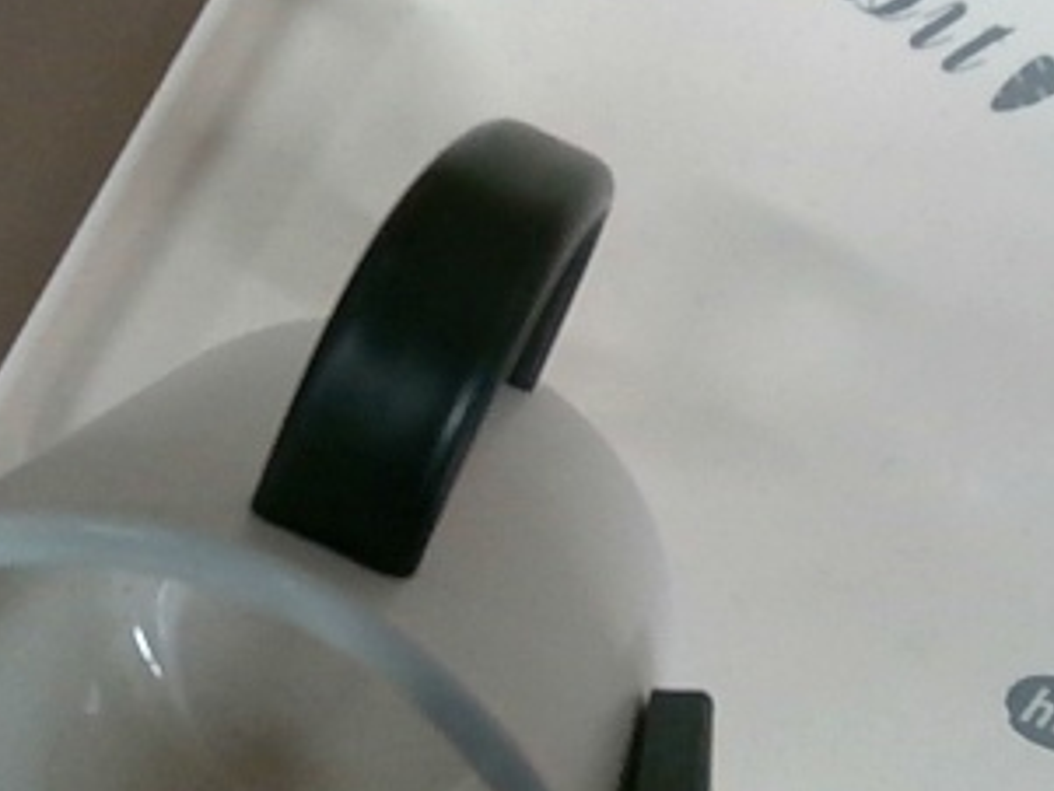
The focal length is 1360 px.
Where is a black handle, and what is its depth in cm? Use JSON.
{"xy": [439, 344], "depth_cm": 11.3}
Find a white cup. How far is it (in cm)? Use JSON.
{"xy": [75, 750], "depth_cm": 17.7}
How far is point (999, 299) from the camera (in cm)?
23.0
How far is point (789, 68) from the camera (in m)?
0.21
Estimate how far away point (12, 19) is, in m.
0.21
